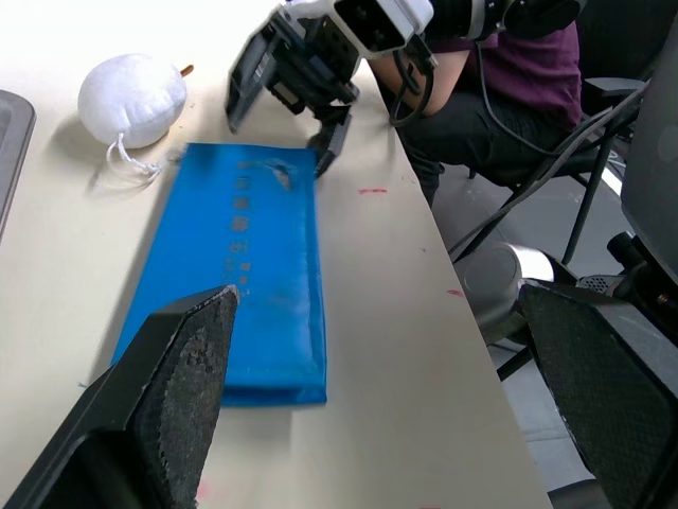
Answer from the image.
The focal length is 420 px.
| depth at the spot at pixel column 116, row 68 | 26 cm. |
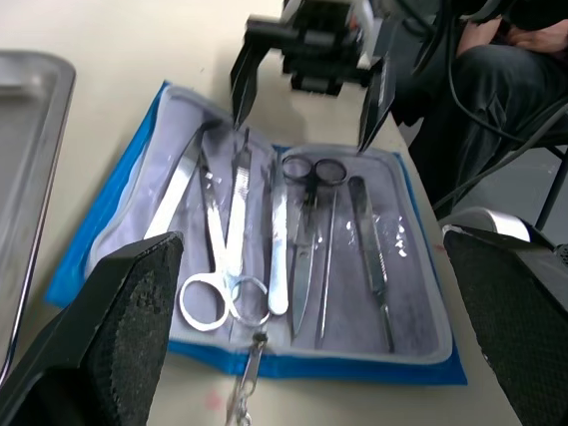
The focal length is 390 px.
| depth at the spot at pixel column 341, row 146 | 29 cm. |
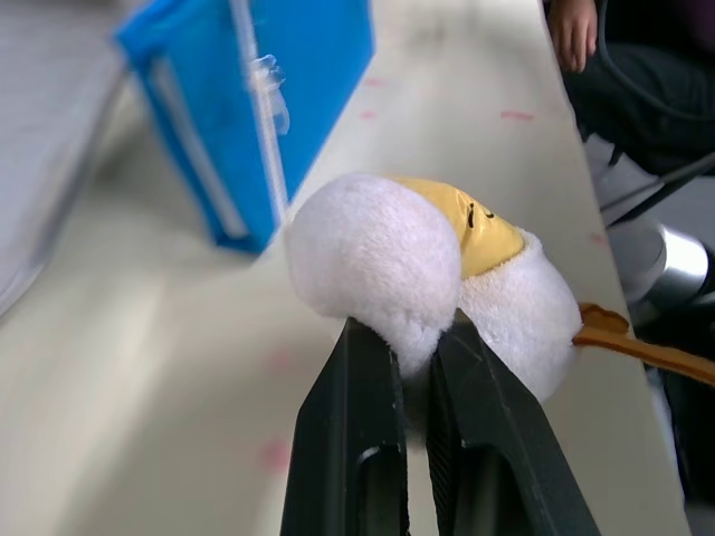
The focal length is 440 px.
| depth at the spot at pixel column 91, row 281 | 16 cm. |
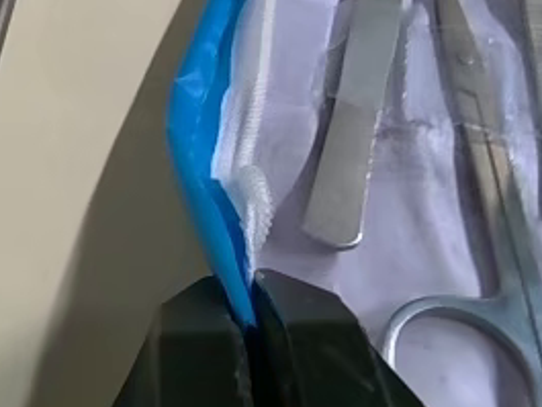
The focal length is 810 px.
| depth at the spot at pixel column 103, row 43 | 16 cm. |
